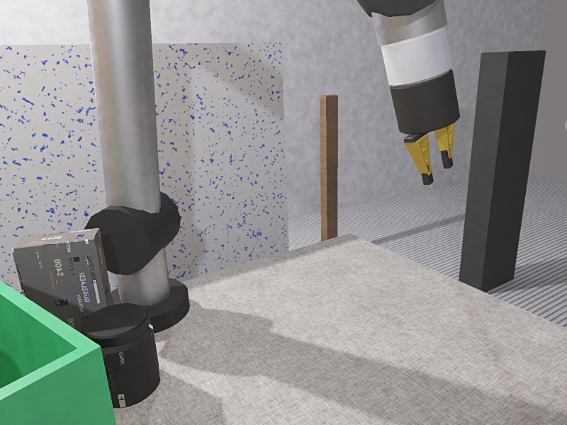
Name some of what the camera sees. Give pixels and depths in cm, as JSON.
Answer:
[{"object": "jar", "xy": [125, 351], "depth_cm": 49.4}]

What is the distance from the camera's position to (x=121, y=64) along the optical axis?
559 millimetres

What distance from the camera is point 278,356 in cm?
60.1

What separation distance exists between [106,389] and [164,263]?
12.99 inches

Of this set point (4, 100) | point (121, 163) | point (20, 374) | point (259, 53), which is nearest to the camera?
point (20, 374)

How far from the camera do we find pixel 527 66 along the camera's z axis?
1921 mm

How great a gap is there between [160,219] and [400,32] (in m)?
0.41

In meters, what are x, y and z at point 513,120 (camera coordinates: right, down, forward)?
(1.033, -0.415, 1.966)

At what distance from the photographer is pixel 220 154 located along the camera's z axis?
111.7 cm

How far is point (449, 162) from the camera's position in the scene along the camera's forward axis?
0.58 m

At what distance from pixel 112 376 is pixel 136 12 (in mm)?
441

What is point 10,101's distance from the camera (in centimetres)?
85.2

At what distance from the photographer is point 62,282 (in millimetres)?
537

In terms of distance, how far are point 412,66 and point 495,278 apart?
203.3 cm

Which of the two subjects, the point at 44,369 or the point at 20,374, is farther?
the point at 20,374

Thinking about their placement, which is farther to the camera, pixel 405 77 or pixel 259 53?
pixel 259 53

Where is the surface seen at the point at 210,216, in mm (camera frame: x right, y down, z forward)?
(-190, 10, 1147)

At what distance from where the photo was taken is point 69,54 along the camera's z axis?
0.89 m
